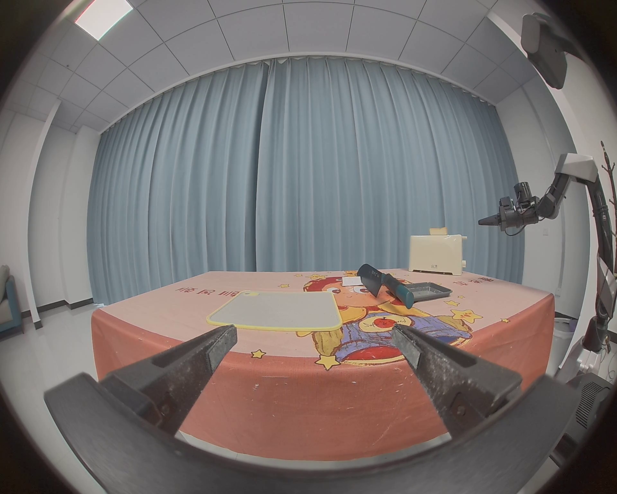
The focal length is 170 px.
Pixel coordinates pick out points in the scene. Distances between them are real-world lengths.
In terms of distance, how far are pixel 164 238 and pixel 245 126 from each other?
123.1cm

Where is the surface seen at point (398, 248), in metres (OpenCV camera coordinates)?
(0.707, 0.021, 1.218)

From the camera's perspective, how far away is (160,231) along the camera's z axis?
124.0 centimetres

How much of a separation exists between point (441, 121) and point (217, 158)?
6.959 ft

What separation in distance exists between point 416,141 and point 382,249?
99.7cm

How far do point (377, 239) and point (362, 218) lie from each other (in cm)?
19.3

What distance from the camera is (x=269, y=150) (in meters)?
1.19

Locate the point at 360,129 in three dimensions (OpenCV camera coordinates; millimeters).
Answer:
(421, -940, 1166)

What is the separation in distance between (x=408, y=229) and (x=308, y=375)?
1.34 meters

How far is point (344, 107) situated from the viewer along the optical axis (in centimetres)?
117.4

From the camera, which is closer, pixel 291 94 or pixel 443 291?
pixel 443 291

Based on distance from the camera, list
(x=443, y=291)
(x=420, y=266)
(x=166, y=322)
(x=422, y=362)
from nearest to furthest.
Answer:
(x=422, y=362) < (x=166, y=322) < (x=443, y=291) < (x=420, y=266)

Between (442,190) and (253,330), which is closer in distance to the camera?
(253,330)

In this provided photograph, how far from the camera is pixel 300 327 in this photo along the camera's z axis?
0.832 ft

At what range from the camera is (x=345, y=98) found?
1.17 m

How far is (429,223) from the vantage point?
1.19 metres

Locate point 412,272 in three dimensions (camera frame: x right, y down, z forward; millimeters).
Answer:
(425, 111, 617)

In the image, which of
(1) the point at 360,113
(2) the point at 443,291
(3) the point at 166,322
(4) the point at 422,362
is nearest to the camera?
(4) the point at 422,362

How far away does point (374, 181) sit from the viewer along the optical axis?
3.890 feet

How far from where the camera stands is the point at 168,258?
1.24 metres

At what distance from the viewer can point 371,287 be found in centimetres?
41.1

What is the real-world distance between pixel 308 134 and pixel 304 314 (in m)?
1.35

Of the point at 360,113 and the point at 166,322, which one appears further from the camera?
the point at 360,113
